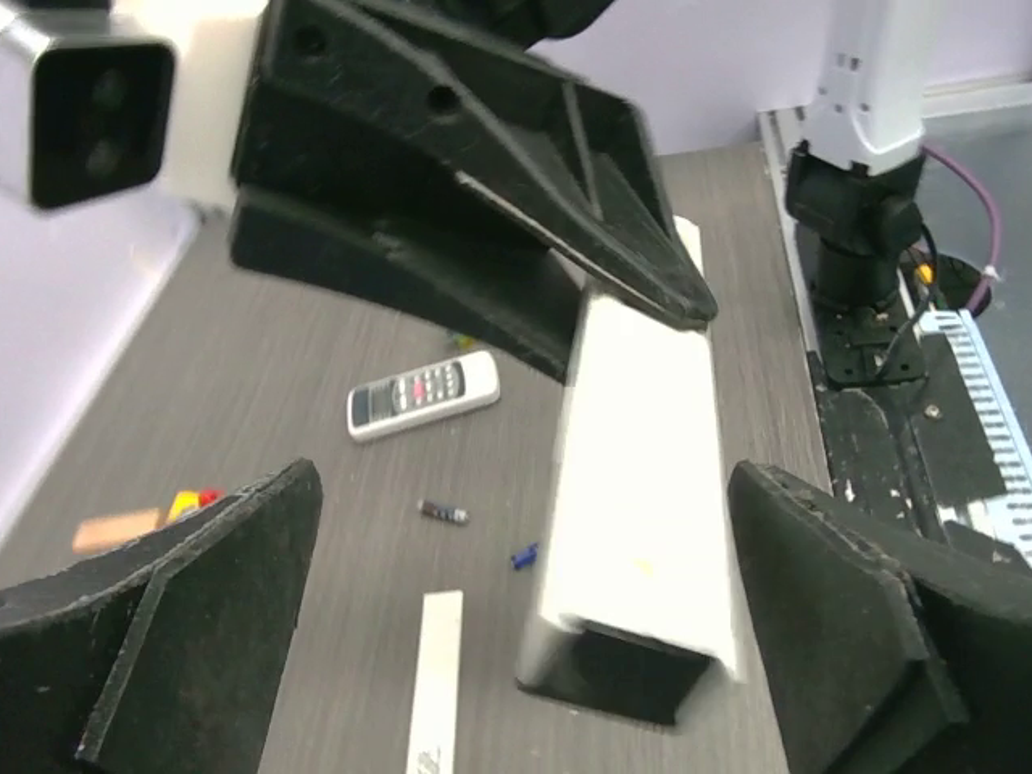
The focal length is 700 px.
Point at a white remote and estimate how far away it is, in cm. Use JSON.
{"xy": [395, 403], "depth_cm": 60.1}
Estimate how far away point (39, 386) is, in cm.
70.3
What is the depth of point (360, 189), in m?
0.193
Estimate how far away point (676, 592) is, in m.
0.105
